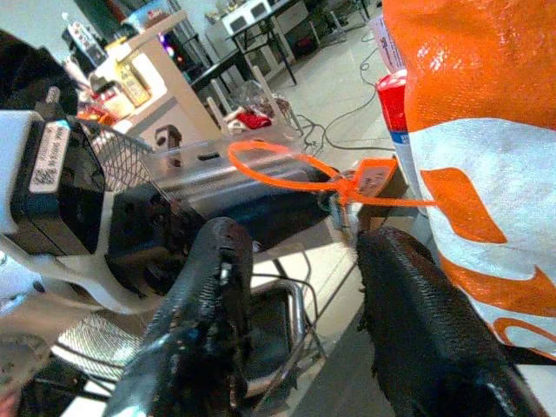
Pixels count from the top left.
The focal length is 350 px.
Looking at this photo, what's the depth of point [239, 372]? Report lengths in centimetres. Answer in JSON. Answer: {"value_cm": 6.7}
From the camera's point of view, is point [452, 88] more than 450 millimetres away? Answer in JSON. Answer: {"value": false}
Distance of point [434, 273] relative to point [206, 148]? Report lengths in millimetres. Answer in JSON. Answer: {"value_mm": 108}
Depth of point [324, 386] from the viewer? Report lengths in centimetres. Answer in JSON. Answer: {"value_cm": 36.8}
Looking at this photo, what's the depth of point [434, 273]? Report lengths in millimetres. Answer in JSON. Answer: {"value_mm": 73}
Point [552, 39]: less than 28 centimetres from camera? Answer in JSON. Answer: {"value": true}
